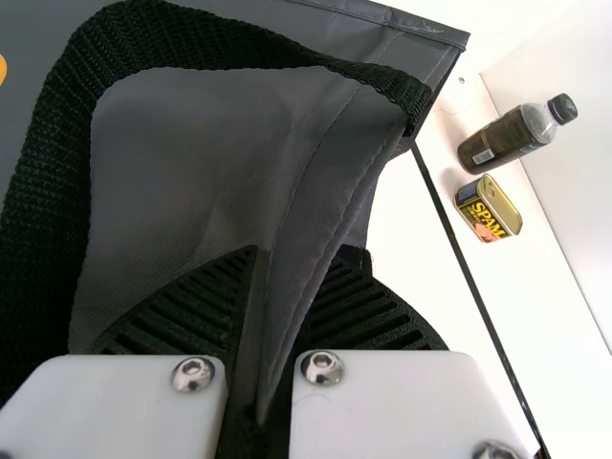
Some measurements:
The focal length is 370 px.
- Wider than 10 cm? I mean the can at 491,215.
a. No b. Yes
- a. No
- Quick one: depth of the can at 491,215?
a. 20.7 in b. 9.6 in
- a. 20.7 in
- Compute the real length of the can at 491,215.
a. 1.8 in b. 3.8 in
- b. 3.8 in
